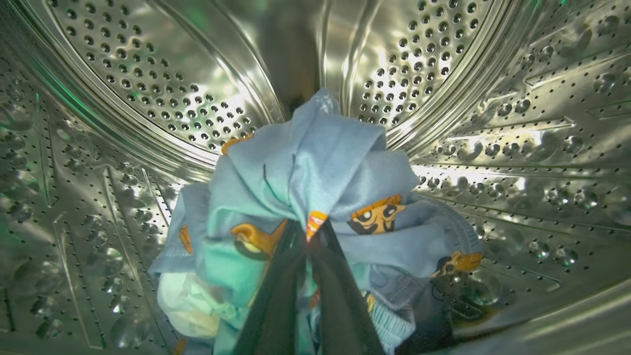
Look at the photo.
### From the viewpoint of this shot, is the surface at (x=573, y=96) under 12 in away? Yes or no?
Yes

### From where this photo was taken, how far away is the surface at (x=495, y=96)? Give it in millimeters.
230 mm

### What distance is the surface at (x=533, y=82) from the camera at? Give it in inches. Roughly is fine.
8 in

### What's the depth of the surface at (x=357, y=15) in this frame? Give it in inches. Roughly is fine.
9 in

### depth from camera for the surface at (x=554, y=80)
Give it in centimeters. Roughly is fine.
19 cm

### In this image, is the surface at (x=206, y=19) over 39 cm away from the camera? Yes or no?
No

